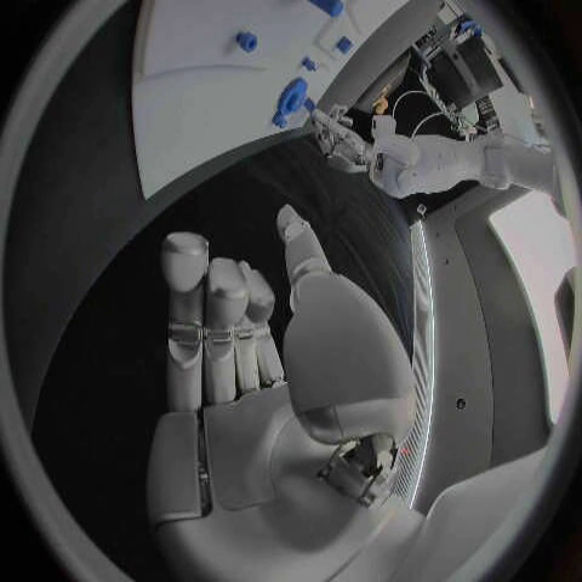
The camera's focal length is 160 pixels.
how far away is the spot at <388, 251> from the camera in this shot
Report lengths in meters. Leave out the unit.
1.427
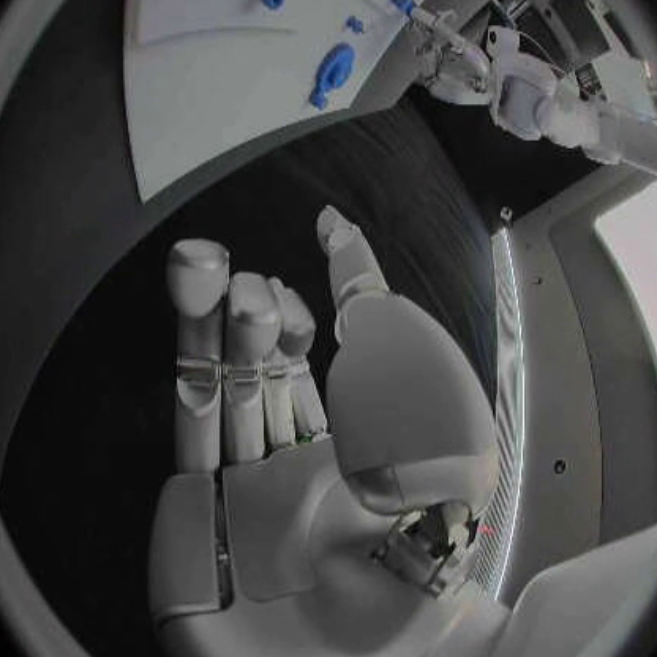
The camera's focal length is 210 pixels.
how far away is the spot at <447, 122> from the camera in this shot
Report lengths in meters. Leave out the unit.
1.908
